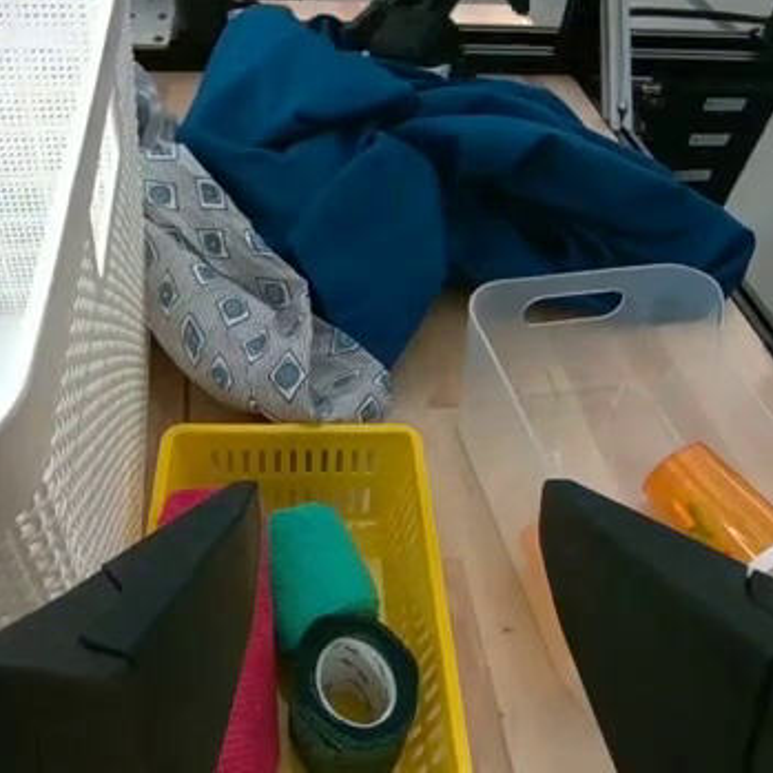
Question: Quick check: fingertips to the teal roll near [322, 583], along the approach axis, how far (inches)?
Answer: Approximately 5.6in.

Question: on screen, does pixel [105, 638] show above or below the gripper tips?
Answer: Below.

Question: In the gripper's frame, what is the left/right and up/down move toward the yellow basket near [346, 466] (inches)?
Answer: Left: 0.3in, then down: 3.7in.

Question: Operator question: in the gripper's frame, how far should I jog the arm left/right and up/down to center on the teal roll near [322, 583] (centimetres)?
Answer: Left: 1.8cm, then down: 11.5cm.

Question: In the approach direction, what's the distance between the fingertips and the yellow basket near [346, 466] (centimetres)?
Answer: Approximately 20.5cm.

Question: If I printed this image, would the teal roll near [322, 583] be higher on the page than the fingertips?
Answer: No.

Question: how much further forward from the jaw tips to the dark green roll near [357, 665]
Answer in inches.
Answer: Approximately 4.5in.

